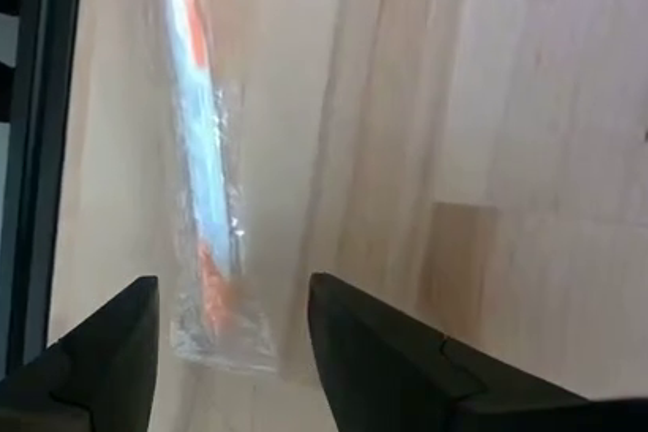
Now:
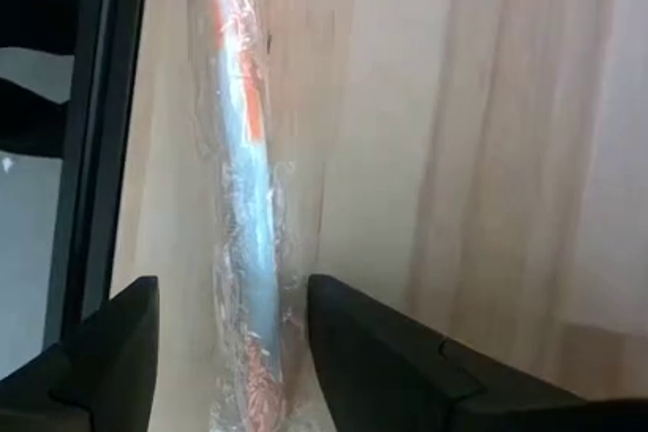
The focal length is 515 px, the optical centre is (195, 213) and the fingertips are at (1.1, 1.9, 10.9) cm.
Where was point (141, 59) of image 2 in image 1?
[82, 2]
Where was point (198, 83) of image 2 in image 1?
[146, 14]
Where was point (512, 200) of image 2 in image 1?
[395, 103]
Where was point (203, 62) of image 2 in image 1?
out of view
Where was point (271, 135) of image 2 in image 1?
[214, 61]
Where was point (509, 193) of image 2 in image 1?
[392, 98]
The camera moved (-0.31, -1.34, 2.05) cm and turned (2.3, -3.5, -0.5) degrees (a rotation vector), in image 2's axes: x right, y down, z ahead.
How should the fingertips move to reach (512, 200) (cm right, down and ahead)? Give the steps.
In image 1: (395, 103)
Lens distortion: small
Without the rotation = (395, 103) rotated by (-2.3, 3.5, 0.5) degrees = (431, 124)
Disparity in x = 431 − 512 = -81 px
Pixels from centre = 431 − 195 = 236 px
Depth = (focal length × move right − pixels from centre × move ahead) / disparity = (515 × (-0.31) − 236 × 2.05) / (-81) = (-159.65 − 483.8) / (-81) = -643.45 / (-81) = 7.9 cm
Right of the camera = (x − centre x) × depth / focal length = (512 − 195) × 7.9 / 515 = 4.9 cm
Down from the camera = (y − centre y) × depth / focal length = (200 − 213) × 7.9 / 515 = -0.2 cm
From the fingertips = (right, down, depth) − fingertips = (4.9, -0.2, 7.9) − (1.1, 1.9, 10.9) = (3.8, -2.1, -3.0) cm
If I closed now, would that point be between the fingertips? no
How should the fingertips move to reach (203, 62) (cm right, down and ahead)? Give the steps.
In image 1: out of view, so can't triangulate
Depth by eye ≈ 11.6 cm
Right of the camera = (x − centre x) × depth / focal length = (203 − 195) × 11.6 / 515 = 0.2 cm
Down from the camera = (y − centre y) × depth / focal length = (62 − 213) × 11.6 / 515 = -3.4 cm
From the fingertips = (right, down, depth) − fingertips = (0.2, -3.4, 11.6) − (1.1, 1.9, 10.9) = (-0.9, -5.3, 0.7) cm
If I closed now, would that point be between the fingertips? no
